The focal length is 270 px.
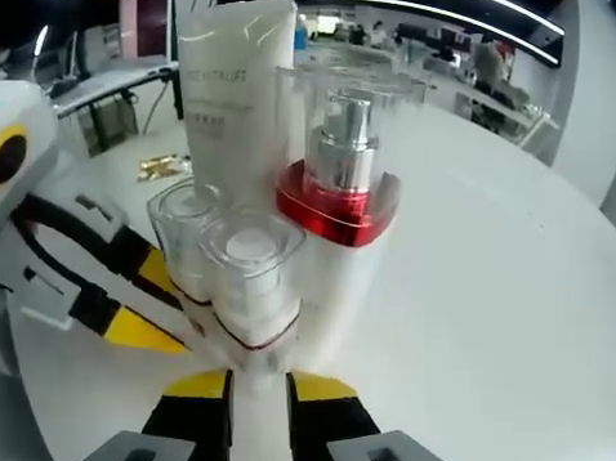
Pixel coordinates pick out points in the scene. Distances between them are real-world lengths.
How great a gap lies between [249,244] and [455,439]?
19.0 cm

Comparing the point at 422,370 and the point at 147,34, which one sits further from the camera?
the point at 147,34

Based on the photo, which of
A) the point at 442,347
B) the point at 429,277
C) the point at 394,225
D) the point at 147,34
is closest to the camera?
the point at 442,347

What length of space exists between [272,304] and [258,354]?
0.100 ft

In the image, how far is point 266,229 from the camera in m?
0.082

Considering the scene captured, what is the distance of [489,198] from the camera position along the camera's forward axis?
37.1 cm

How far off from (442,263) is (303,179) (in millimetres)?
221

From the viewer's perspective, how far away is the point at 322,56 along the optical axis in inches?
84.67

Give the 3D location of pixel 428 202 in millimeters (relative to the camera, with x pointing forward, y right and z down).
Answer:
(333, 159, -38)

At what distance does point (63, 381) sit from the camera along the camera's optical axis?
117 mm

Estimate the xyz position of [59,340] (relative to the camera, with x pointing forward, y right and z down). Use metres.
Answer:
(0.141, -0.200, 0.089)

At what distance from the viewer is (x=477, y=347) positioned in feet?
0.598

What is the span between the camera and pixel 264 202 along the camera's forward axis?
0.335 feet

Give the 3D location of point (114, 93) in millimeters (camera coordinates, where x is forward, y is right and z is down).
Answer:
(362, -338, -265)

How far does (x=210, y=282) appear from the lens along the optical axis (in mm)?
86

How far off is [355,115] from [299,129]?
0.024 meters

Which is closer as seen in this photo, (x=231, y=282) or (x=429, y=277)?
(x=231, y=282)

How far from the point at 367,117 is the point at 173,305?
0.136m

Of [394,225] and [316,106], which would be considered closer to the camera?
[316,106]

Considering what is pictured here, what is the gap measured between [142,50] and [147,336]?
66.2 cm

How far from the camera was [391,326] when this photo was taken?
0.195 meters

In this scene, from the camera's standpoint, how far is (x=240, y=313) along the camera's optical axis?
0.084 metres

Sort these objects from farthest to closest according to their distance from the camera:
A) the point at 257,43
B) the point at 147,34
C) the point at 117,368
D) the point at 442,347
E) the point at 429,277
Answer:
the point at 147,34 → the point at 429,277 → the point at 442,347 → the point at 117,368 → the point at 257,43
